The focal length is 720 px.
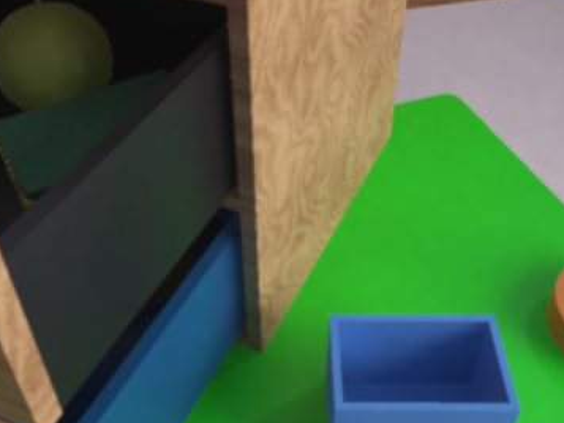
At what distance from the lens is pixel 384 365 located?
17.44 inches

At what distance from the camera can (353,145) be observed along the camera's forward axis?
1.750 ft

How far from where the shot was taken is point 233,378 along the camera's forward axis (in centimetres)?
46.3

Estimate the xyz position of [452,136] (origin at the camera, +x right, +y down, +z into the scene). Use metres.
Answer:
(0.152, -0.068, 0.641)

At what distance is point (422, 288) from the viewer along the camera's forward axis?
516mm

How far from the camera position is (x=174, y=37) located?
472 mm

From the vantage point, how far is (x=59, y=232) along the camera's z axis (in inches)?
10.07

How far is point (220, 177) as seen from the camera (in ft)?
1.22

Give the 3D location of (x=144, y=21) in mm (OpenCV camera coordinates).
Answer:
(-92, -128, 475)

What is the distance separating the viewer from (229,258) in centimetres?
41.8

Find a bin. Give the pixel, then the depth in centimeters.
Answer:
(417, 374), 45.0 centimeters
